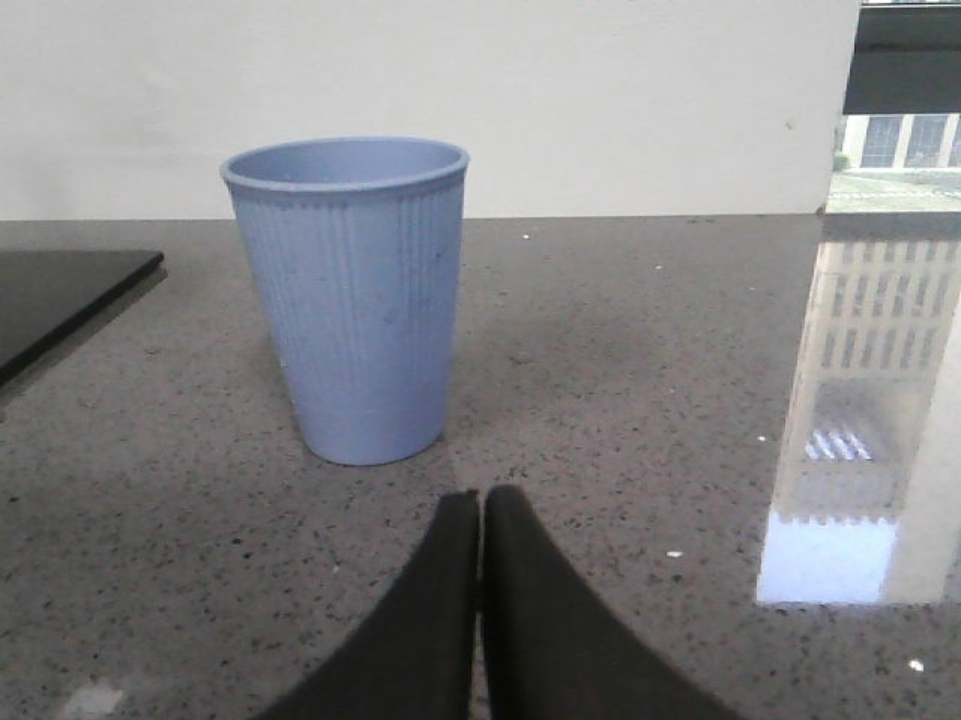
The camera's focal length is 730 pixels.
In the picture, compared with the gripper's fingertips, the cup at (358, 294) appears higher.
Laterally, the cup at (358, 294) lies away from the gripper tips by 1.6 inches left.
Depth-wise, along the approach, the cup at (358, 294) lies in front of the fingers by 5.0 inches.
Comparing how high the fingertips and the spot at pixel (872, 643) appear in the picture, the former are higher.
